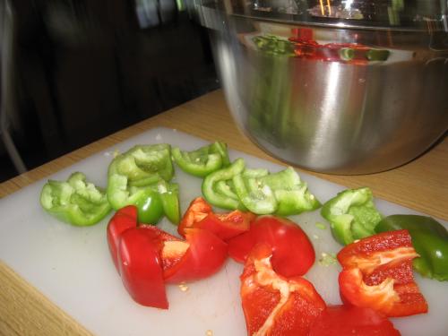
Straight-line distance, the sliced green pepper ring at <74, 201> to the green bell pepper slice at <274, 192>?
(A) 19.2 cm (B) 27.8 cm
A
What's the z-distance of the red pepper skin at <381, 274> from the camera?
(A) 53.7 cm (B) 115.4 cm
A
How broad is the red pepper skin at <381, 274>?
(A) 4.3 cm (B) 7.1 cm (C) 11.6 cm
B
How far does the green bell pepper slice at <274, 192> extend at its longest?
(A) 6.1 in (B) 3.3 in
B
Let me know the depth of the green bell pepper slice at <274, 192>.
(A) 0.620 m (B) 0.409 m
A
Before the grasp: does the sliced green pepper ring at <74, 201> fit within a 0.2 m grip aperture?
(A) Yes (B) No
A
